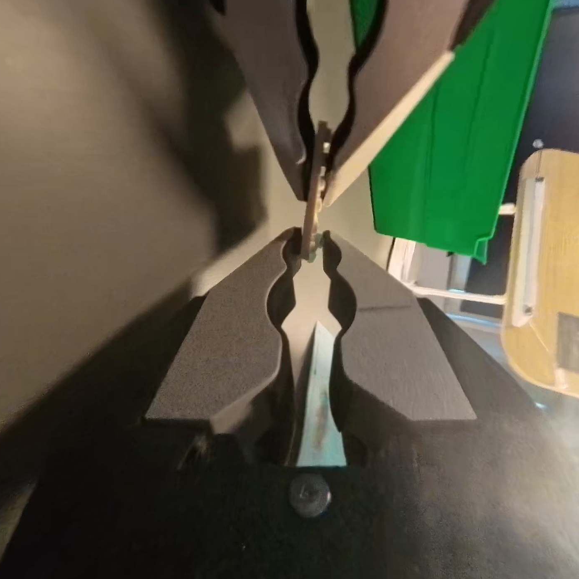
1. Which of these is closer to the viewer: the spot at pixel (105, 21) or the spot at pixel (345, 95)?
The spot at pixel (105, 21)
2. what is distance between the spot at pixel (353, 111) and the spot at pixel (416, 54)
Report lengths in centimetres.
2.2cm
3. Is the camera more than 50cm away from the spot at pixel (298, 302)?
No
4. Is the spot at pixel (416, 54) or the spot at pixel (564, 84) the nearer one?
The spot at pixel (416, 54)
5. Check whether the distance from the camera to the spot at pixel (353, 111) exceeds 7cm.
Yes
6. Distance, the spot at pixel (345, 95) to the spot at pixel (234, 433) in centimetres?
20.5cm
